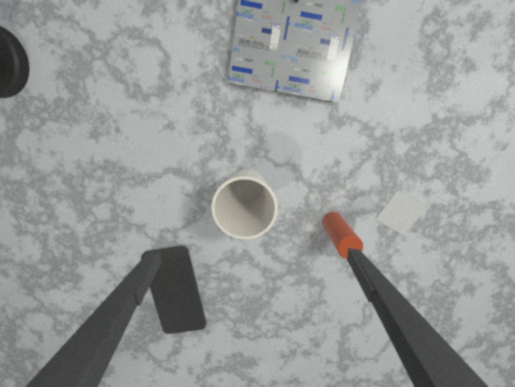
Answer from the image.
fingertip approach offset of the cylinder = 163 mm.
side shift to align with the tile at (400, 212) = 214 mm right.
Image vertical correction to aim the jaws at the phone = Down.
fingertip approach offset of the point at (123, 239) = 239 mm.
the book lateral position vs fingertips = 50 mm right.
